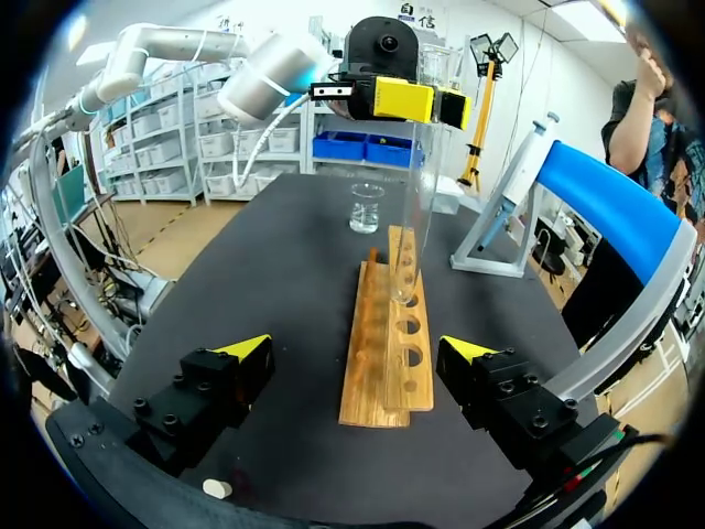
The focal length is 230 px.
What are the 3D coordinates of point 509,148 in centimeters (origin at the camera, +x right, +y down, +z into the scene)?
(160.7, -115.3, 186.8)

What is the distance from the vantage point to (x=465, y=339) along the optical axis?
0.272 meters

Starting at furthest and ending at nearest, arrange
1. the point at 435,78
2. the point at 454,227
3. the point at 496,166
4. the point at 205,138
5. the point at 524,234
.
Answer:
the point at 496,166 > the point at 205,138 > the point at 454,227 > the point at 524,234 > the point at 435,78

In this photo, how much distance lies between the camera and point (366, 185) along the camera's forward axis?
451 mm

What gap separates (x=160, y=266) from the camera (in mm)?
1345

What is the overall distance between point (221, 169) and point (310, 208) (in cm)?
228.5

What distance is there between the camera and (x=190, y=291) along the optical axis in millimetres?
294

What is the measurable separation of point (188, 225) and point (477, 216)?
91.22 inches

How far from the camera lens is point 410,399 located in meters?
0.135

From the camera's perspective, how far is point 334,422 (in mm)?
185

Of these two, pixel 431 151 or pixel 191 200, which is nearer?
pixel 431 151

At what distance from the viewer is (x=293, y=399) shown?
0.657 ft

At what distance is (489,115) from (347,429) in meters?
2.589

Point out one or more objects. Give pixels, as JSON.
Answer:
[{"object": "small clear glass beaker", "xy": [367, 207]}]

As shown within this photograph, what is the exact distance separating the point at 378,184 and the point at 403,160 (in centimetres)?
116.4

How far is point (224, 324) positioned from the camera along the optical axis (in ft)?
0.855

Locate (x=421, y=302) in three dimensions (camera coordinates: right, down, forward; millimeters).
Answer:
(60, 42, 210)

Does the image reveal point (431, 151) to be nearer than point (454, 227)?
Yes
